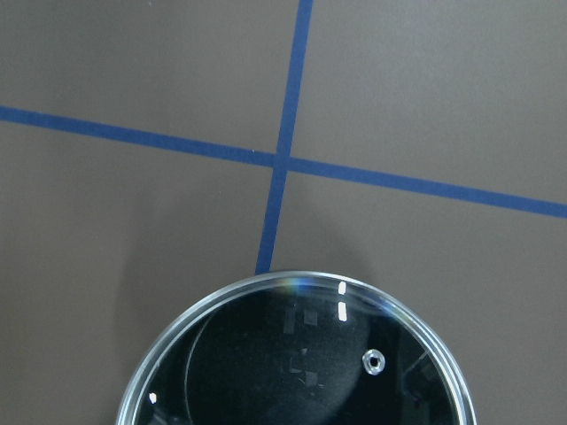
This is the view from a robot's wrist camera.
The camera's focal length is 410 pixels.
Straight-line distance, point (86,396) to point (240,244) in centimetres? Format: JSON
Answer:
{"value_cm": 14.8}
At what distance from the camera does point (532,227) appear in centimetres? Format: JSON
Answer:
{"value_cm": 29.8}
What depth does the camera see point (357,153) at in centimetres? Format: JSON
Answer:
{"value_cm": 29.4}
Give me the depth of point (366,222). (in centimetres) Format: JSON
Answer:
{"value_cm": 29.3}
